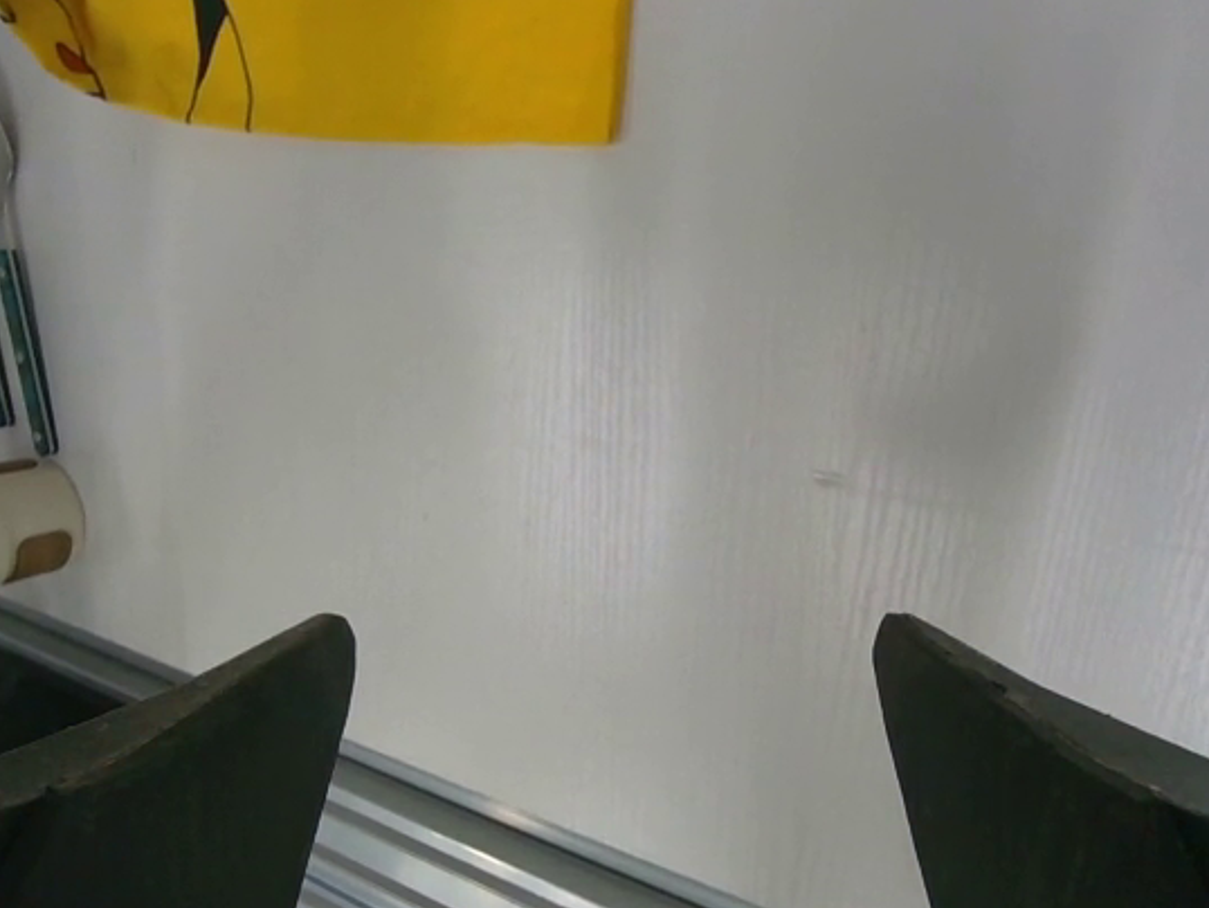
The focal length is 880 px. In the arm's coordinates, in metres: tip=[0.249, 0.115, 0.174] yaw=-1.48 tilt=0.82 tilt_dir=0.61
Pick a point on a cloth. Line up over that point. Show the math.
Cloth: at (335, 50)
Going straight down, the gripper lands at: (851, 492)
Gap right in the image ≈ -0.212 m
Gap up in the image ≈ 0.163 m
Image right, in the arm's axes = (cos(yaw), sin(yaw)) = (cos(-1.48), sin(-1.48)) = (0.091, -0.996)
Image up, in the arm's axes = (-sin(yaw), cos(yaw)) = (0.996, 0.091)
Move = gap right * image right + gap up * image up = -0.212 * (0.091, -0.996) + 0.163 * (0.996, 0.091) = (0.143, 0.226) m
Goal = tip + move = (0.249, 0.115) + (0.143, 0.226) = (0.392, 0.341) m
Distance to move = sqrt(0.143^2 + 0.226^2) = 0.267 m
Lined up to begin with (within 0.02 m)? 0.267 >= 0.02, so no
